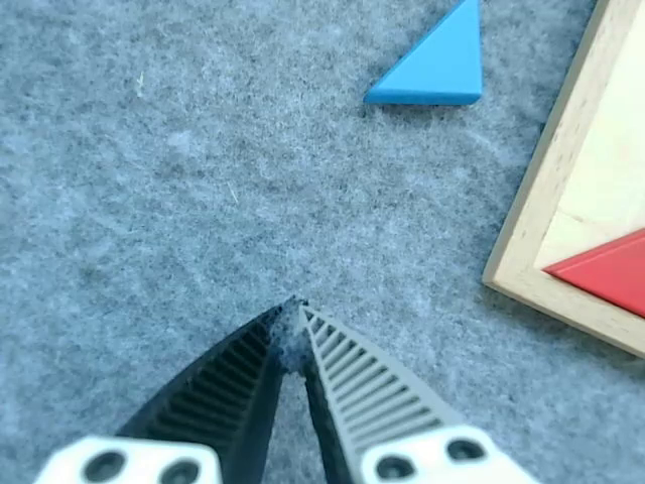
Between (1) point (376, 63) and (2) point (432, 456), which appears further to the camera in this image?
(1) point (376, 63)

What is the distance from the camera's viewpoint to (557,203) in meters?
0.129

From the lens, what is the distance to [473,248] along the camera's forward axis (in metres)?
0.136

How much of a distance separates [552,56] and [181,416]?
14.5 centimetres

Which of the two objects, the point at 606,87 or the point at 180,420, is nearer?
the point at 180,420

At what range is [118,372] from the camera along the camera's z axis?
125 mm

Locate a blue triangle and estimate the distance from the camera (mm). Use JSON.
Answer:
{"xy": [434, 68], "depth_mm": 131}

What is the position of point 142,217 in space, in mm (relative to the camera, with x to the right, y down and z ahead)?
(-51, -8, 129)

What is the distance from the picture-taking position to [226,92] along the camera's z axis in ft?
0.440

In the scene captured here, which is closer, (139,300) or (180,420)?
(180,420)

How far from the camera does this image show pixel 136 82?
0.132 meters

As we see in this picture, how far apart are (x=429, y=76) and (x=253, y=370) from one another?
3.68 inches

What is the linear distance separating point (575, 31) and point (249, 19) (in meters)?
0.102

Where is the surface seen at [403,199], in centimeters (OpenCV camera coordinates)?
(2.4, -1.3, 13.6)

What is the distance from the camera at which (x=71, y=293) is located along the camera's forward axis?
0.413ft

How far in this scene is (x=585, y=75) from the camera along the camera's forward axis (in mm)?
134

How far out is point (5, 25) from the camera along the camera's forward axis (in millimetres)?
132

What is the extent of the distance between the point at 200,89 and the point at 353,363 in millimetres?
90

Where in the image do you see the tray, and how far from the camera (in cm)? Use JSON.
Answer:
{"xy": [549, 273], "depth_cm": 13.0}
